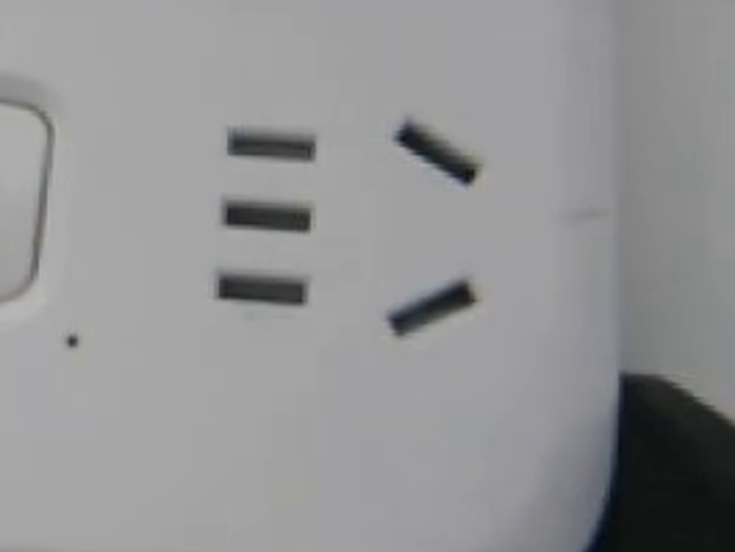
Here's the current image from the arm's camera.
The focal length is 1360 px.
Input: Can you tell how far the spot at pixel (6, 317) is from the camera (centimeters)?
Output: 10.2
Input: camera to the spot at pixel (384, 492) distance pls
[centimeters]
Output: 10.3
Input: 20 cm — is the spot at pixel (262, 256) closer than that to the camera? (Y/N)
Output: Y
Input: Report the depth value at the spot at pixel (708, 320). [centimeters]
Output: 15.0
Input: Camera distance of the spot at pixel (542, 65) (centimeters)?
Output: 11.1
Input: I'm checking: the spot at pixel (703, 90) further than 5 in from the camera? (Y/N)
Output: Y
